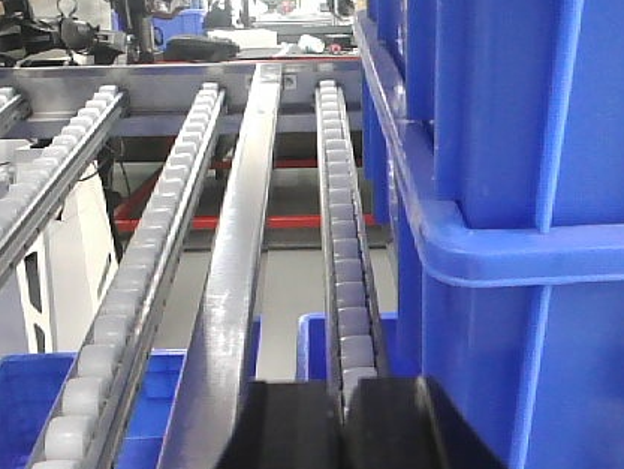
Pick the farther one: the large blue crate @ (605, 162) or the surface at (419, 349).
surface at (419, 349)
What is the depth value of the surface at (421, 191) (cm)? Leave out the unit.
28.6
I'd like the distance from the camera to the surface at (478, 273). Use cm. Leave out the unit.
25.3
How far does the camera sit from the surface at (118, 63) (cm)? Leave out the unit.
108.8
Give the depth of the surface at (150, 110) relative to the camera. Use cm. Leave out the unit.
103.7
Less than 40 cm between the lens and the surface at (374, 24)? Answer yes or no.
No.
